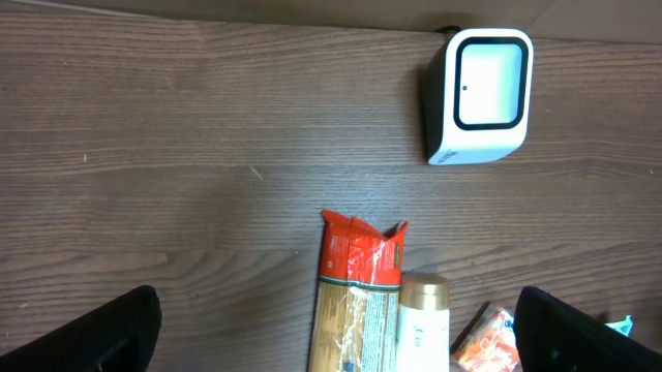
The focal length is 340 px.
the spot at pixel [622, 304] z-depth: 388 millimeters
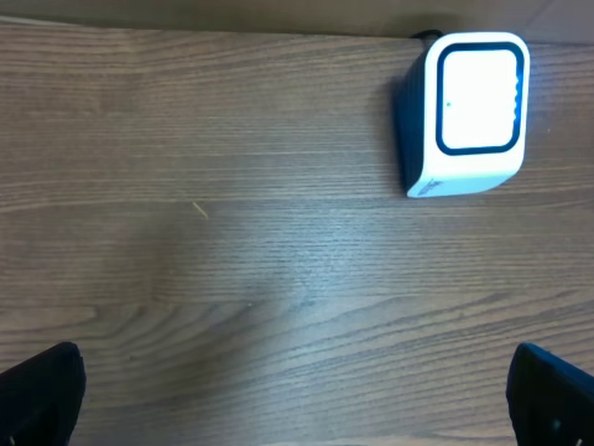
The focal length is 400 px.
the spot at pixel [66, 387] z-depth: 86 millimeters
